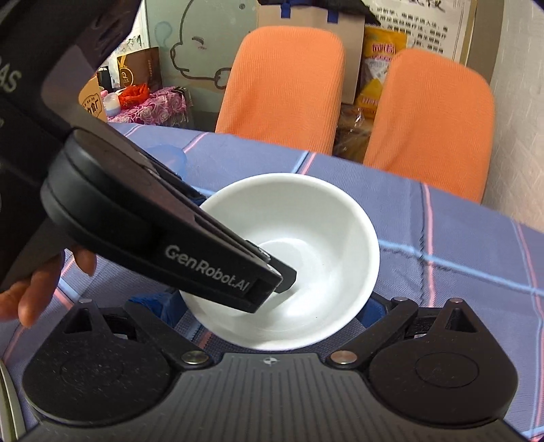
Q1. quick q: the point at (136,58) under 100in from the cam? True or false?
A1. true

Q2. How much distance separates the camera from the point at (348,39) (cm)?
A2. 70.6cm

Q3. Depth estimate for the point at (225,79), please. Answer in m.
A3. 1.233m

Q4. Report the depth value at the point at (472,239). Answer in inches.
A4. 7.9in

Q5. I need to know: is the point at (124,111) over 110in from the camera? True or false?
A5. false

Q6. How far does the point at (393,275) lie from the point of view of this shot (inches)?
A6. 7.0in

